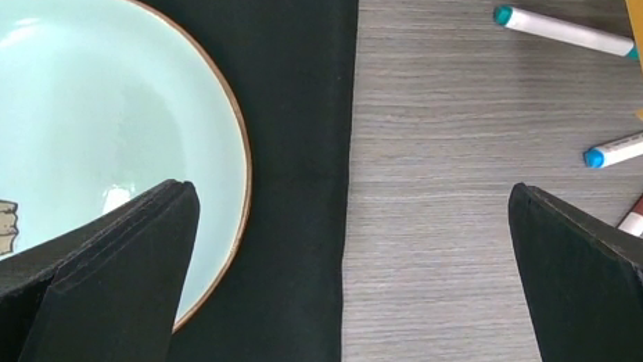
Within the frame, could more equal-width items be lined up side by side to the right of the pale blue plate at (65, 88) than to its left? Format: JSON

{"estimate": "yes"}

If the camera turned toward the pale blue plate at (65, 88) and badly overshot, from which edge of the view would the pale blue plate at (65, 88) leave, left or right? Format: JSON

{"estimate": "right"}

